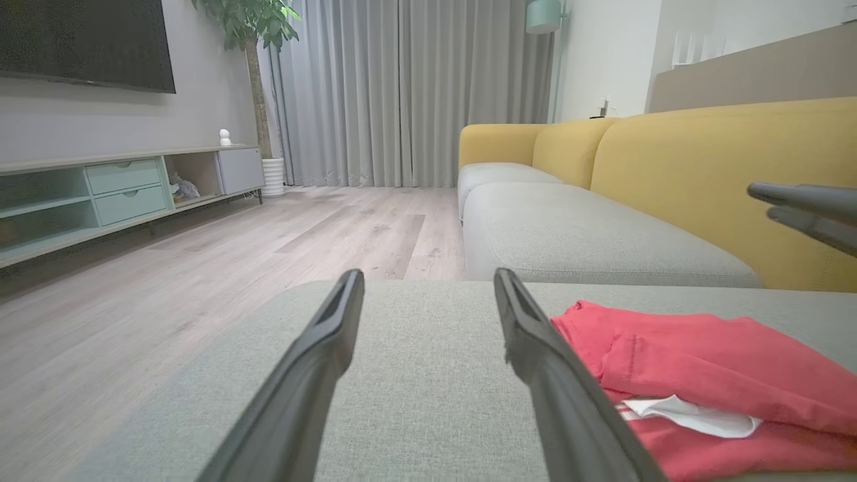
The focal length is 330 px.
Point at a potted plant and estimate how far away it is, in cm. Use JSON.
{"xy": [254, 19], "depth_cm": 257.8}
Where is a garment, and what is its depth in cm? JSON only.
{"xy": [733, 367], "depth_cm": 23.6}
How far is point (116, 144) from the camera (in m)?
1.833
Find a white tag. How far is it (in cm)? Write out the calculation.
Pixel: (715, 422)
Edges: (631, 399), (754, 430)
Apparent span = √((754 - 631)² + (430 - 399)²) = 127 px
Real span ≈ 8.0 cm
Depth = focal length × real span / apparent span = 330 × 8.0 / 127 = 20.8 cm
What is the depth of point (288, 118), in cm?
359.1
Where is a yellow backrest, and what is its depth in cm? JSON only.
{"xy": [679, 159], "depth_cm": 94.5}
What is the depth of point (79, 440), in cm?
61.9
